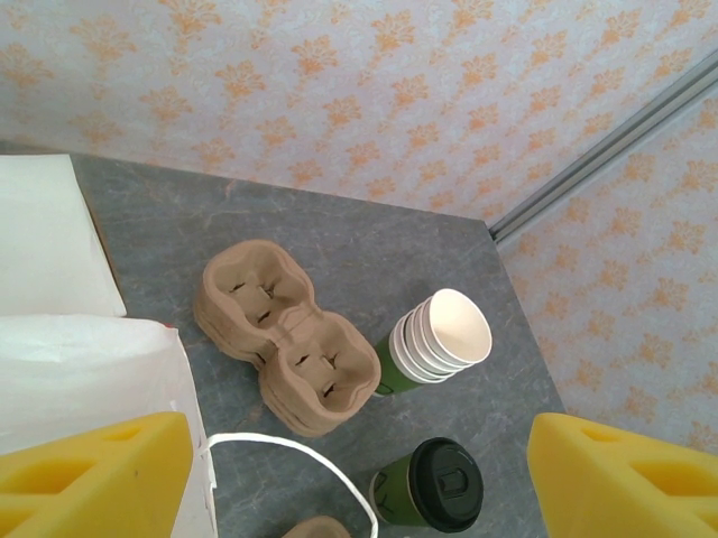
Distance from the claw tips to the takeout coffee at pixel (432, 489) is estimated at 37.8 cm.
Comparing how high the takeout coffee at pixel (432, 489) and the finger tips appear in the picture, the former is lower.
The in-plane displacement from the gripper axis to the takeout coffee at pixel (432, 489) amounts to 7.1 cm right and 30.0 cm down.
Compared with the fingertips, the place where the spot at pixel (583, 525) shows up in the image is lower.
